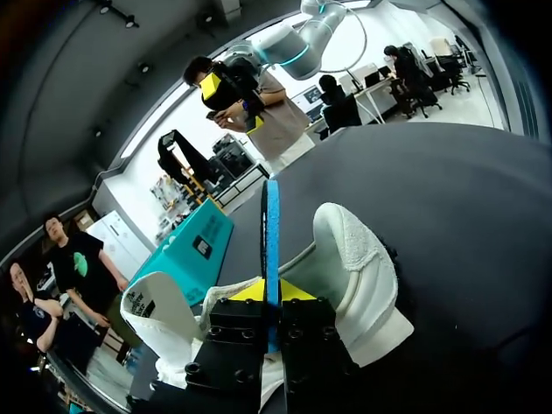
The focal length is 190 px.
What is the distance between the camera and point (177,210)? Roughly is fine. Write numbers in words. three hundred five centimetres
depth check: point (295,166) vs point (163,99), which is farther point (163,99)
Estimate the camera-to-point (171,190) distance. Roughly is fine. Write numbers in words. two hundred ninety-nine centimetres
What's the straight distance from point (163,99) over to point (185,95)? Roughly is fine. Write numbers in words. forty-seven centimetres
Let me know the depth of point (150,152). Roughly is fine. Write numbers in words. two hundred seventy-seven centimetres
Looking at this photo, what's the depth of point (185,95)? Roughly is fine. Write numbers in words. two hundred fifty centimetres
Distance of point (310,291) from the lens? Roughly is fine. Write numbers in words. thirteen centimetres
